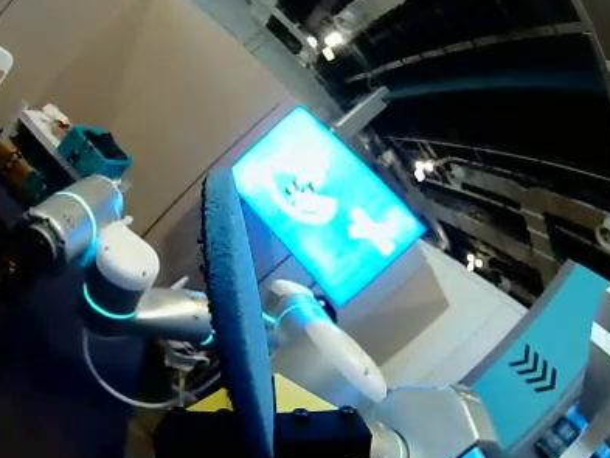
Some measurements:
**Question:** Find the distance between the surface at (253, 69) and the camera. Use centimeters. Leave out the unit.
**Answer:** 207.3

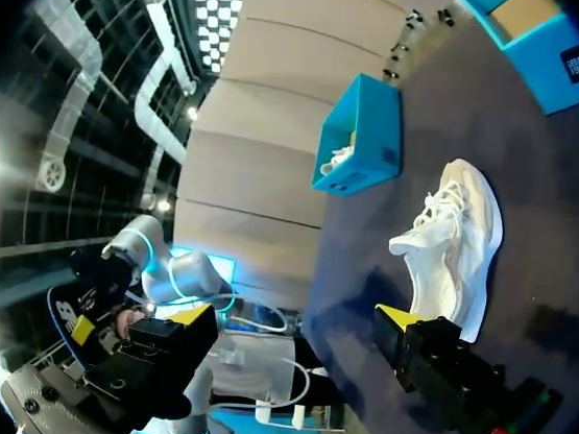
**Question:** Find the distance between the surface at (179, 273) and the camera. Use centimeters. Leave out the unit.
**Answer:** 43.0

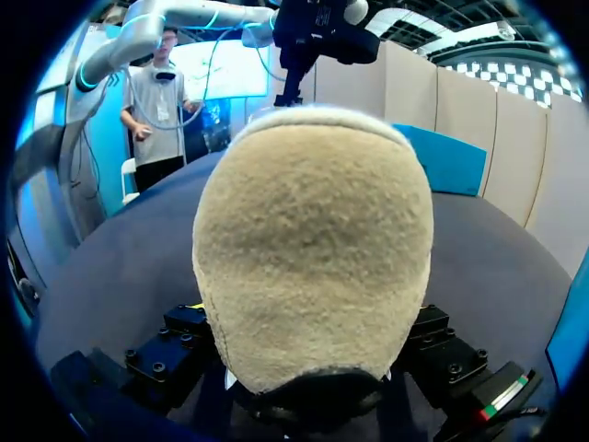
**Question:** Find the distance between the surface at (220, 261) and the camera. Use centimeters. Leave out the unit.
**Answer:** 5.2

